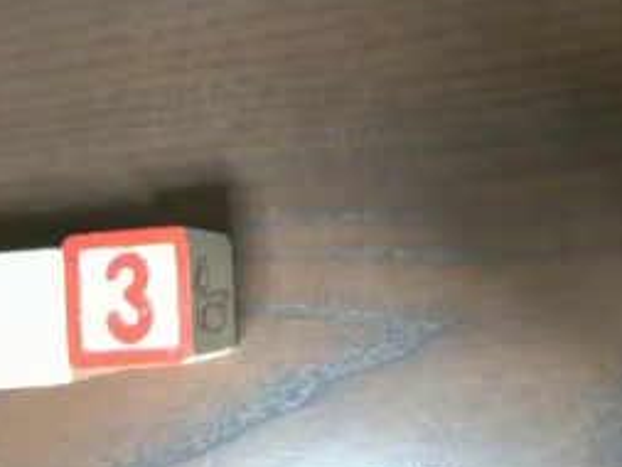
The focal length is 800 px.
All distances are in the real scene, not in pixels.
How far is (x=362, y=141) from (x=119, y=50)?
7.0 cm

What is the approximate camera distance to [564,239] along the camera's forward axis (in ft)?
0.62

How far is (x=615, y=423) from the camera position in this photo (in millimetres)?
182

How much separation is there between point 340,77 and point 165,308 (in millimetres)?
73

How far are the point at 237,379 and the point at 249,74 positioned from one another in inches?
3.07

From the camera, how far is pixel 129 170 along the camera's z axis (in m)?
0.21

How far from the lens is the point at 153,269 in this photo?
0.586 ft

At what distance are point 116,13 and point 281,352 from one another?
100mm

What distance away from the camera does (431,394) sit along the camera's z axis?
193 millimetres

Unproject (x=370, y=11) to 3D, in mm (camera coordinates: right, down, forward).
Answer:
(15, -56, 203)

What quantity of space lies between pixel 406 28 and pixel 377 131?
27mm

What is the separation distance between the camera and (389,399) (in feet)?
0.64

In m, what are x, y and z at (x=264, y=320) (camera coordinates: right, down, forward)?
(-0.011, 0.022, 0.204)

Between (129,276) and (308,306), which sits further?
(308,306)

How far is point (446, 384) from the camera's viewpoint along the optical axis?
19.2 cm

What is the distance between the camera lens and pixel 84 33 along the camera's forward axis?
22.1cm

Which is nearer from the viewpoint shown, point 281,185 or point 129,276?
point 129,276

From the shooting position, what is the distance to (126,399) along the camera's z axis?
0.21 meters

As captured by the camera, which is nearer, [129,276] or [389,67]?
[129,276]

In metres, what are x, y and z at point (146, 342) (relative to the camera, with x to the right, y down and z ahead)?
(-0.035, 0.024, 0.178)

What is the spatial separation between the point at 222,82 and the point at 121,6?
3.5 centimetres
